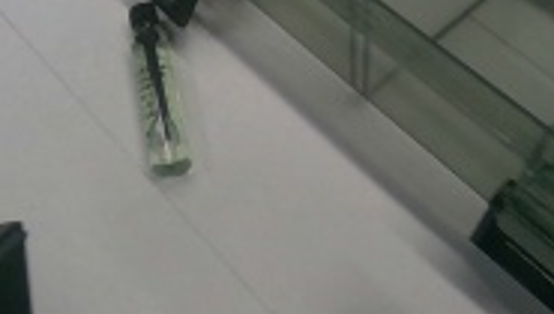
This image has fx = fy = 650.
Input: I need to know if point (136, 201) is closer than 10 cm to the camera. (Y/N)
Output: N.
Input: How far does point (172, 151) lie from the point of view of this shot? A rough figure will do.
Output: 17 cm.
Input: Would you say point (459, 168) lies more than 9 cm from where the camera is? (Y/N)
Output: Y.
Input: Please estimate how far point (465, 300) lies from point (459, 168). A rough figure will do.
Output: 3 cm.
